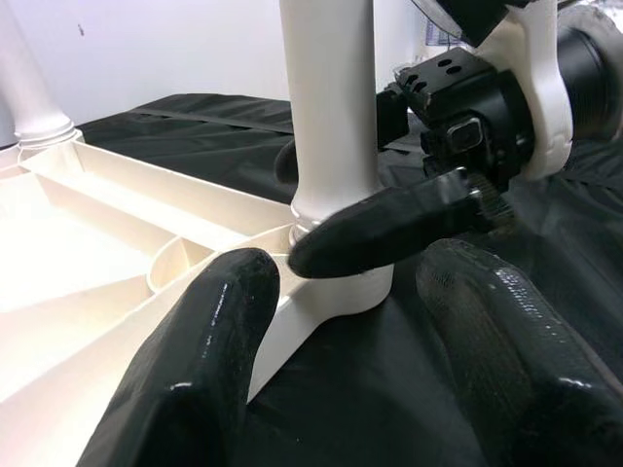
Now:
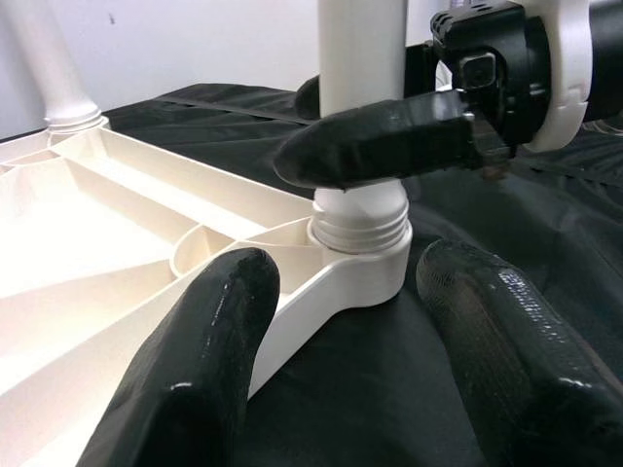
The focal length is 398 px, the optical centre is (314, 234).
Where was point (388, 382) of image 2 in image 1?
[370, 387]
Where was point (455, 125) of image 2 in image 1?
moved
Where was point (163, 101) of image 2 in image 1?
[138, 113]
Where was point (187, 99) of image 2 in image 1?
[163, 111]
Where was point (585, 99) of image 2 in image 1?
moved
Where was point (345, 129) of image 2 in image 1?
moved
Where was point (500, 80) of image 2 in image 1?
moved
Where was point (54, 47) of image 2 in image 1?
[21, 60]
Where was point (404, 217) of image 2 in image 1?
moved
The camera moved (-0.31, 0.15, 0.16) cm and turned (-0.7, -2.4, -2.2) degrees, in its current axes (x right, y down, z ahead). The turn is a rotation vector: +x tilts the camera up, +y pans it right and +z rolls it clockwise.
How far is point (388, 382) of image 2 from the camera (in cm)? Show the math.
In image 1: (370, 387)
Lens distortion: small
Corrected for the turn = (370, 387) rotated by (0.7, 2.4, 2.2) degrees = (381, 385)
Parallax in x = 381 − 388 = -7 px, too small to triangulate
Depth by eye ≈ 16.7 cm
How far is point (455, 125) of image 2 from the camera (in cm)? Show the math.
In image 1: it moved, so can't triangulate
Depth by eye ≈ 12.7 cm
